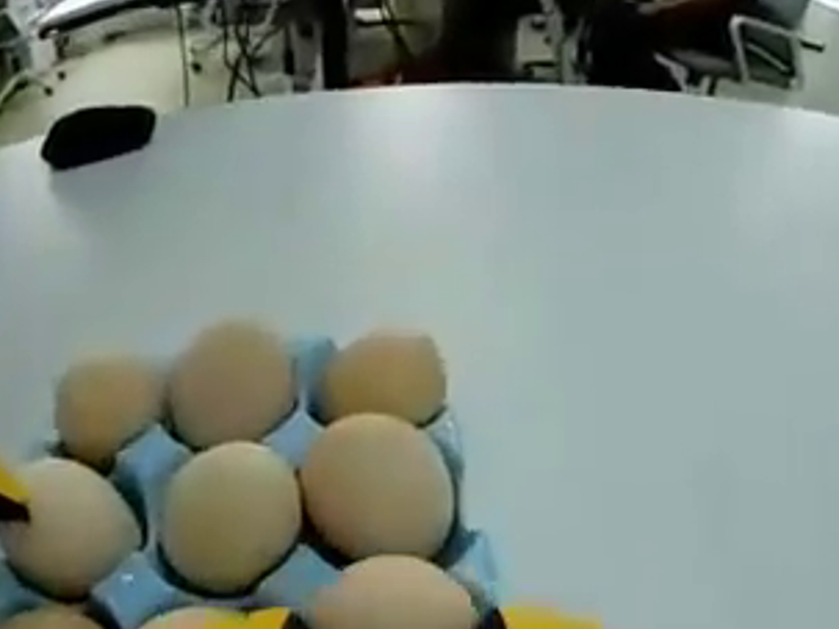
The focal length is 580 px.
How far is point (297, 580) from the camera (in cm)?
13.8
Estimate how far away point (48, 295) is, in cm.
28.2
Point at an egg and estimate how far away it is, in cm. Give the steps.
Pixel: (377, 491)
Edge pixels: (303, 488), (453, 482)
Span in pixels = √((453 - 303)² + (488 - 482)²) = 150 px
True span ≈ 3.9 cm
Distance = focal length · true span / span in pixels = 580 · 3.9 / 150 = 15.1 cm
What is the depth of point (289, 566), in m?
0.141
